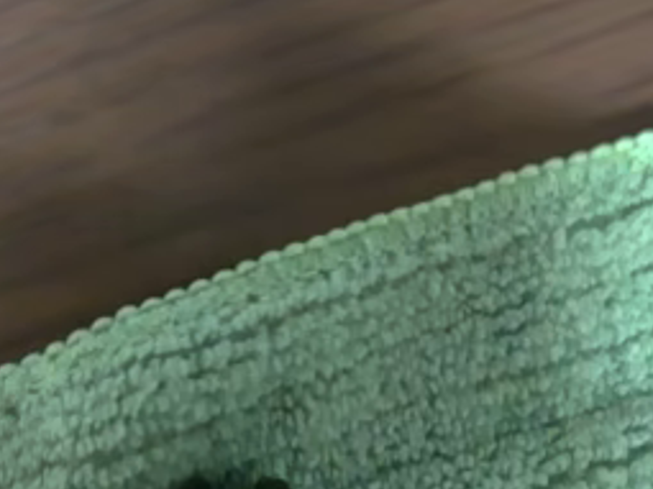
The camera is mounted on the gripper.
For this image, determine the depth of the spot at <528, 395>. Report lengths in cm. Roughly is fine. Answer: 10
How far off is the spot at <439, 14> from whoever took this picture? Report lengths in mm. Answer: 111
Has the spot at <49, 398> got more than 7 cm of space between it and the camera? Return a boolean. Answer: True
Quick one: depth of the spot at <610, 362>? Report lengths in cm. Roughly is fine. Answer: 10
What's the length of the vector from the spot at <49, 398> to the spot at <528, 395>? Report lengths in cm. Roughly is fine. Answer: 6
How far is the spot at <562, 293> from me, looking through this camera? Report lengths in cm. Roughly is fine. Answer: 10
